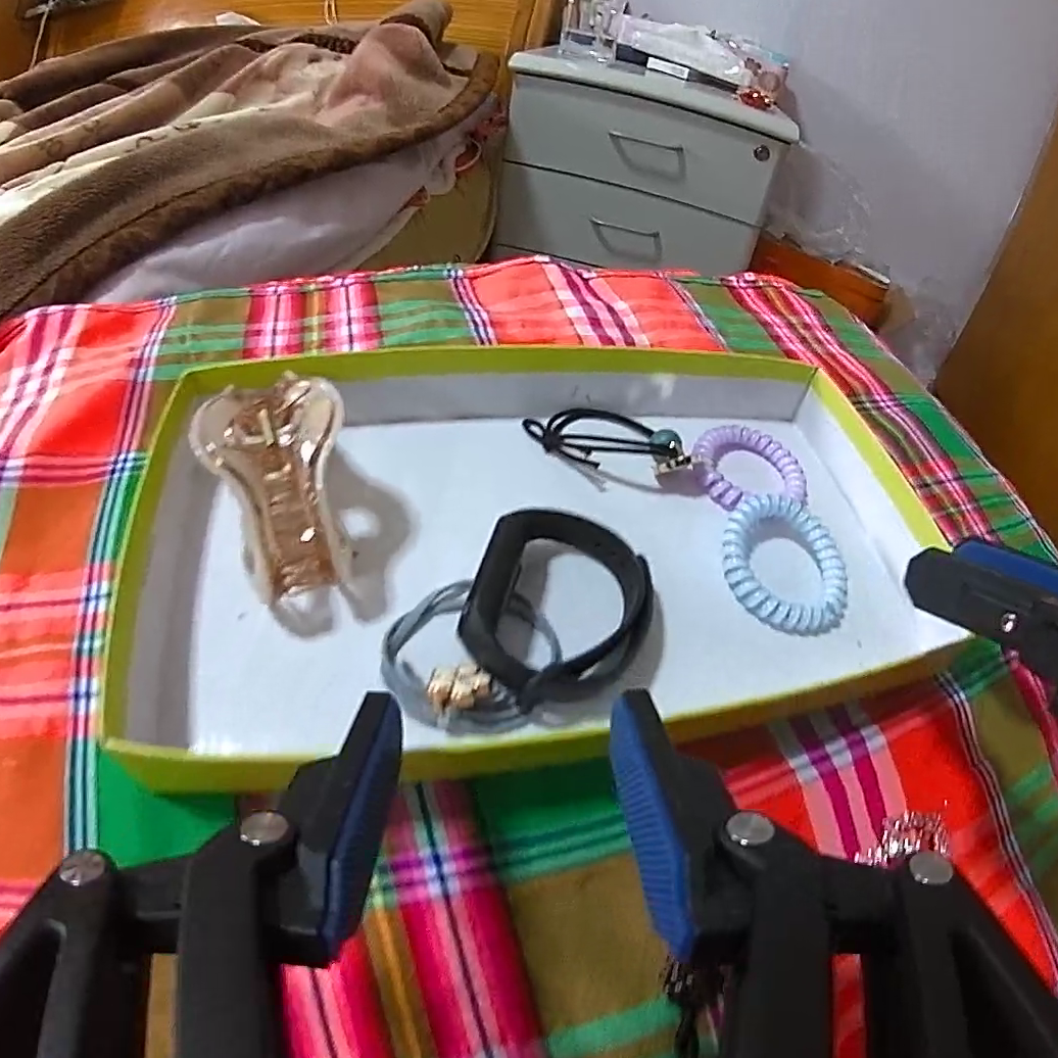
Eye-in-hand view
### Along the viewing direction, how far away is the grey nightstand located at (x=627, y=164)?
Its depth is about 74.2 centimetres.

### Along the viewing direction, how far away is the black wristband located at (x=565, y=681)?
Its depth is about 16.1 centimetres.

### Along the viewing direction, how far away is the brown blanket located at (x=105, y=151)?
Its depth is about 58.8 centimetres.

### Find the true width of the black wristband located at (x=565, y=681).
I'd estimate 5.1 centimetres.

